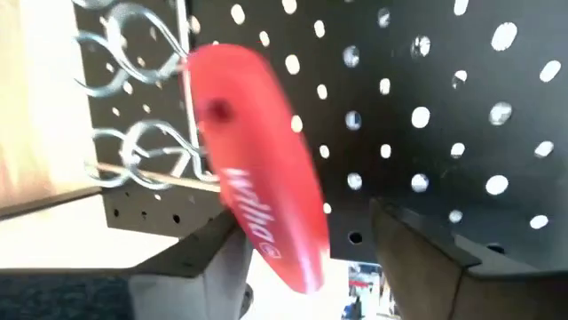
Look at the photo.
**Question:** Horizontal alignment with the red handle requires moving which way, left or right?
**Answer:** left

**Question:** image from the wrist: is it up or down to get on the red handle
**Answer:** up

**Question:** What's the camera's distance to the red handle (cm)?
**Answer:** 7.0 centimetres

